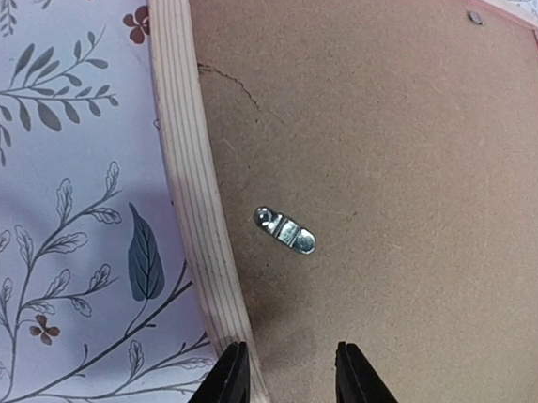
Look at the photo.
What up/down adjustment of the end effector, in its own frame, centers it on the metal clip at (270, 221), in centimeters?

3.1 cm up

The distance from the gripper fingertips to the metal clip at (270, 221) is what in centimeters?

4.7 cm

